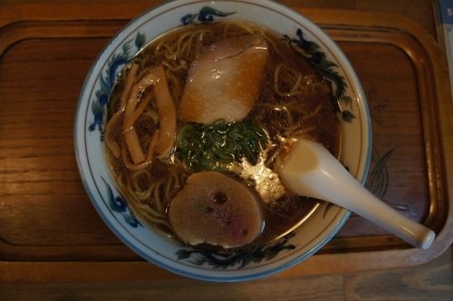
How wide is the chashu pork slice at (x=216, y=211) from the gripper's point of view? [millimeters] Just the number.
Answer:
54
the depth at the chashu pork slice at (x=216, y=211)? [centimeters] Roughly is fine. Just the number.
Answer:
42
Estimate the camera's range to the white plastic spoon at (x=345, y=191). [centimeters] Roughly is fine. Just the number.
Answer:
38
